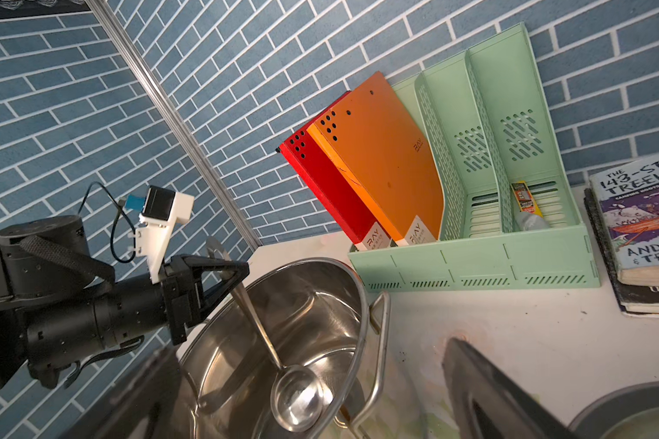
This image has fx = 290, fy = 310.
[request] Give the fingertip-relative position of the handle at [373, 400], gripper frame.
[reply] Approximately 5.2 cm right, 14.6 cm down and 7.0 cm forward.
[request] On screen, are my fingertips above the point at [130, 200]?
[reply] No.
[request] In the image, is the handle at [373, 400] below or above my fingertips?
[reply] The handle at [373, 400] appears below the fingertips in the image.
